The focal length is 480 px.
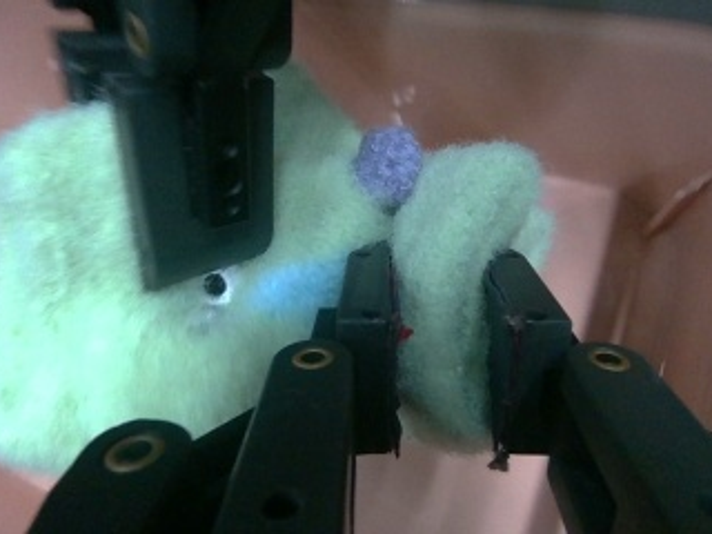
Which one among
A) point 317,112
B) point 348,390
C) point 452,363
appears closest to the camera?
point 348,390

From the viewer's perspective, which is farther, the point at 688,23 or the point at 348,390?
the point at 688,23

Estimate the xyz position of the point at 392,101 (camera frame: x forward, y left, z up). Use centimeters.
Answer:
(15.5, -1.2, 5.3)

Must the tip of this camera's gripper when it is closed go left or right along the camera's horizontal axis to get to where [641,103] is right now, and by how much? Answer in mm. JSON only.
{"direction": "right", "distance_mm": 50}

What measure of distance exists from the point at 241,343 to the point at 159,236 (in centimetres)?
2.6

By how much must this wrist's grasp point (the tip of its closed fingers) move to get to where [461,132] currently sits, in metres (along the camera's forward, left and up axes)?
(0.047, -0.019, 0.053)

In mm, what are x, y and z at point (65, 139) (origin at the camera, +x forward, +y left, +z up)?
(80, 46, 21)

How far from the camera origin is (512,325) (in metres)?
0.071

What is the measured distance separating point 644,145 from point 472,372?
0.085 m

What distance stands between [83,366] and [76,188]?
0.030 metres

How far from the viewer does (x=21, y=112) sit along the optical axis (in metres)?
0.204

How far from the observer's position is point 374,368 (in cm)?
7.3

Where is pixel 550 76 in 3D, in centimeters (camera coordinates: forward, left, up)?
(11.4, -4.7, 4.6)

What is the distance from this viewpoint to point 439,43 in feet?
0.391

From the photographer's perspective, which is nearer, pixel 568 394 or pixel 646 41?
pixel 568 394

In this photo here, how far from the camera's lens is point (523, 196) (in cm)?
9.3

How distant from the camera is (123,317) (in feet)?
0.290

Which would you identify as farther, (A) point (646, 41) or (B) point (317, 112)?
(B) point (317, 112)

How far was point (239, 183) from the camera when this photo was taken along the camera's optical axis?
0.281ft

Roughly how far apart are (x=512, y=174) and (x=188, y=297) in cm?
6.5

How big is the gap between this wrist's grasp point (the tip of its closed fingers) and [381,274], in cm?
3.1

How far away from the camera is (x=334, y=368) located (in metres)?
0.066

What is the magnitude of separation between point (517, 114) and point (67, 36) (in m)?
0.110

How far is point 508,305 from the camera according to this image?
0.076 meters

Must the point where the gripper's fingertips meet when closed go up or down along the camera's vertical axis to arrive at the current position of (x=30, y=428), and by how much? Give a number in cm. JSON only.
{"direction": "down", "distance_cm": 2.0}

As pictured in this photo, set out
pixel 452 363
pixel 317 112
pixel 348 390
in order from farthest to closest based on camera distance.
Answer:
1. pixel 317 112
2. pixel 452 363
3. pixel 348 390

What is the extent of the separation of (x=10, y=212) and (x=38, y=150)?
0.037 ft
